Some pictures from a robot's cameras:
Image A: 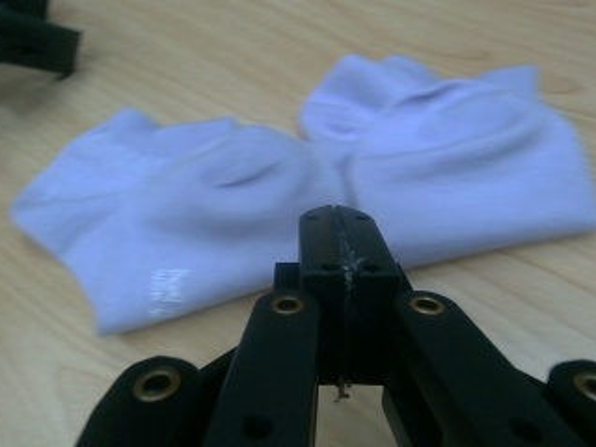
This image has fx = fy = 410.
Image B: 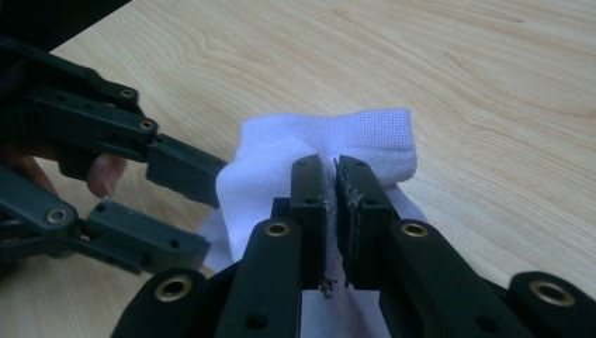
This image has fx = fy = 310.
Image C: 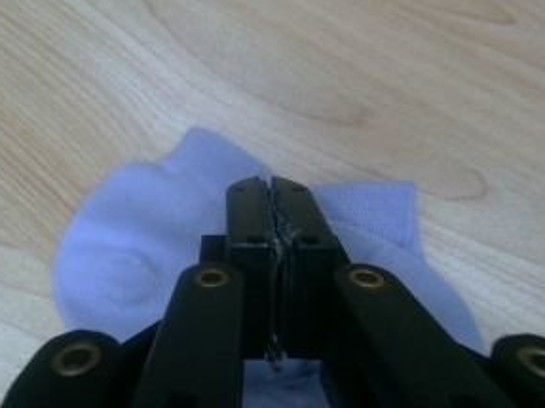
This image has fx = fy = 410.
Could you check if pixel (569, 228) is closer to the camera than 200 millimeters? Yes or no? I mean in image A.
Yes.

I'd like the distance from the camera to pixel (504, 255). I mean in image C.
Roughly 128 millimeters from the viewpoint.

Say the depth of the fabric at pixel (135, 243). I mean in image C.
It's roughly 101 millimeters from the lens.

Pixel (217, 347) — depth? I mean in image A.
Pixel (217, 347) sits about 138 millimeters away.

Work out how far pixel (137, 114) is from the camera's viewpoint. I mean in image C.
Maybe 127 millimeters.

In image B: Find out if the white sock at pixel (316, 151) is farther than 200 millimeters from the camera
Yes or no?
No.

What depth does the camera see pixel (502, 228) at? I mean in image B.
Depth: 155 millimeters.

